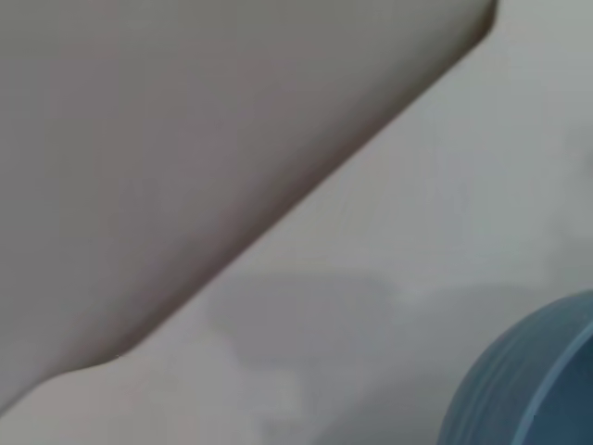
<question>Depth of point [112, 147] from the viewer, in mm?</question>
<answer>The camera is 252 mm from point [112, 147].</answer>
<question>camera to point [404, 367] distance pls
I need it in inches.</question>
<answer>Point [404, 367] sits about 11.6 in away.</answer>
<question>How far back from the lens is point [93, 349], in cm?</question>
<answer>Depth: 33.6 cm.</answer>
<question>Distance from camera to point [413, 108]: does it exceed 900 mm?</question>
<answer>No</answer>
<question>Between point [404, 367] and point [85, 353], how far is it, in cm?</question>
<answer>The distance is about 18.4 cm.</answer>
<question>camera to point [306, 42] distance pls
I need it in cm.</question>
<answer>I'd estimate 29.7 cm.</answer>
